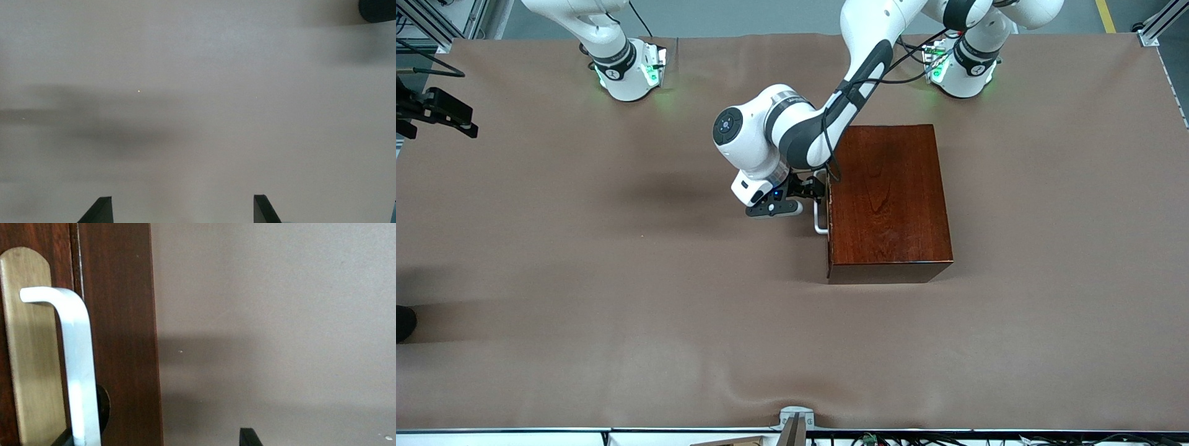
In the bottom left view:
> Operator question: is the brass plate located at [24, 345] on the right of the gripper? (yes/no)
No
